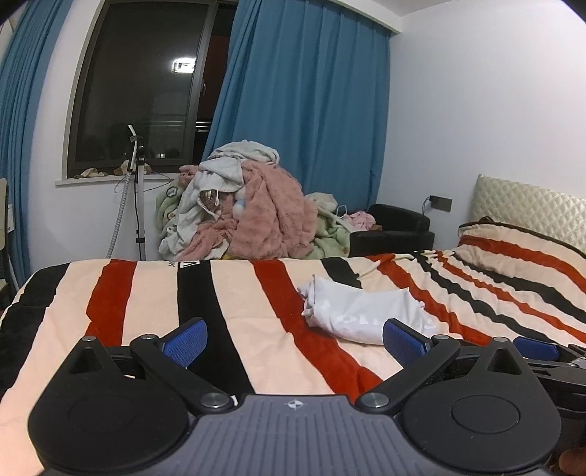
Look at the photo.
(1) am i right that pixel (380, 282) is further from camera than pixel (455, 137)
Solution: no
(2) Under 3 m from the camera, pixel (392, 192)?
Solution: yes
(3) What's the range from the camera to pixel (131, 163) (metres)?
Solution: 1.21
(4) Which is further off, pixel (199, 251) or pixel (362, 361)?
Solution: pixel (199, 251)
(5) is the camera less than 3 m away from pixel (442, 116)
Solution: yes
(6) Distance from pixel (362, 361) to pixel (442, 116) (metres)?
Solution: 1.79
